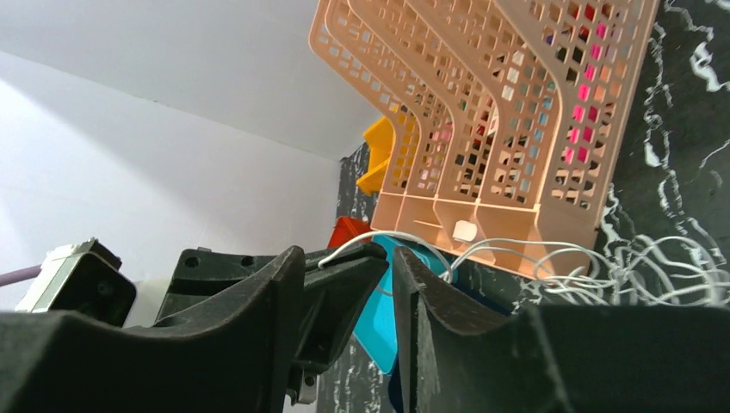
Looking through the camera, the spot at (335, 212) is about 108 centimetres away.
The depth of the spot at (18, 77) is 81 centimetres.
Weighing the spot at (668, 119) against the spot at (518, 296) for camera distance, the nearer is the spot at (668, 119).
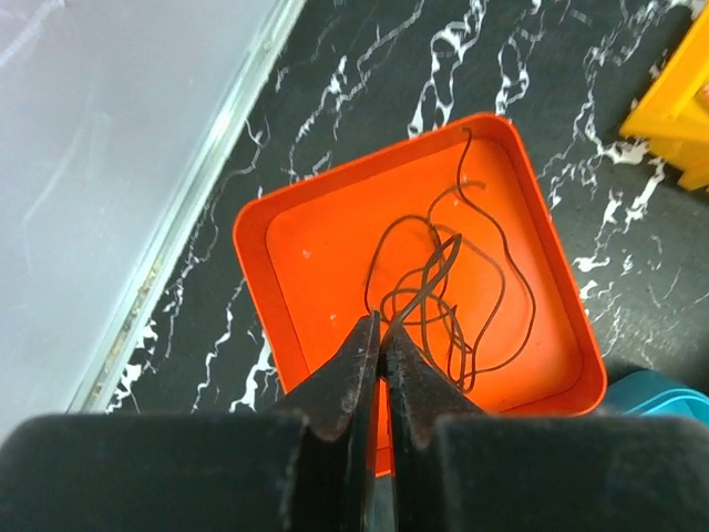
Looking through the camera, the spot at (402, 91) is about 34 centimetres away.
The depth of the spot at (123, 49) is 29 centimetres.
Weighing the spot at (80, 27) against the spot at (71, 410) for camera distance, the nearer is the spot at (80, 27).
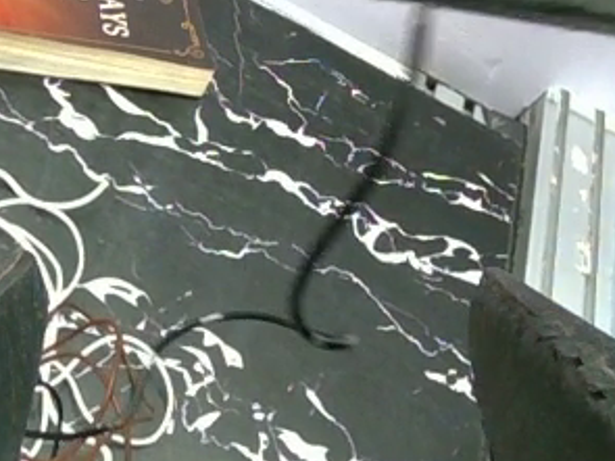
Looking through the camera, the spot at (255, 5) is about 53 centimetres away.
The depth of the spot at (395, 245) is 49 centimetres.
Weighing the spot at (111, 115) against the spot at (522, 426) for camera distance, the nearer is the spot at (522, 426).
